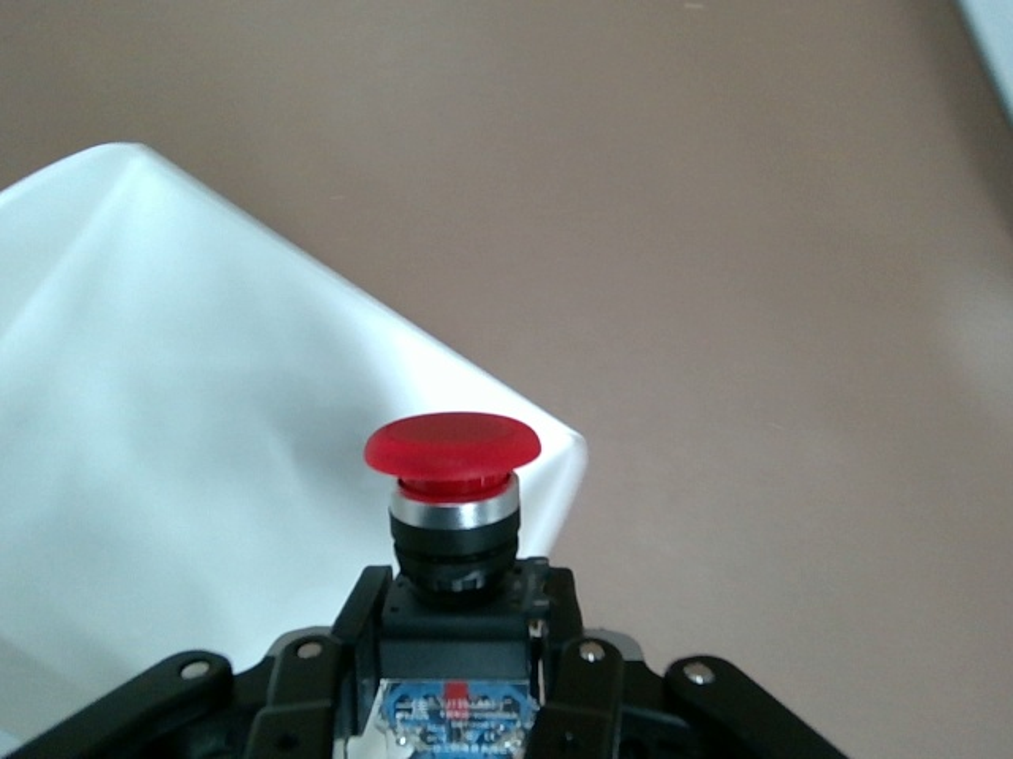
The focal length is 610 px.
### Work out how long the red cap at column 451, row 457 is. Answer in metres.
0.038

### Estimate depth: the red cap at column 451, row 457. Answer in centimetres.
13.0

